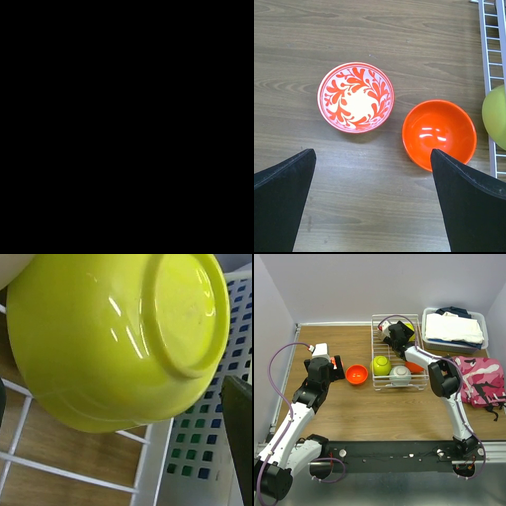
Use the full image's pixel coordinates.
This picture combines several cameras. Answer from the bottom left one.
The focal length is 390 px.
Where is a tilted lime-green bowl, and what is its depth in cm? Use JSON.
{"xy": [124, 312], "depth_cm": 13.9}
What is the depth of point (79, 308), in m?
0.14
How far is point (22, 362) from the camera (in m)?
0.15
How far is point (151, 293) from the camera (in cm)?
14.3
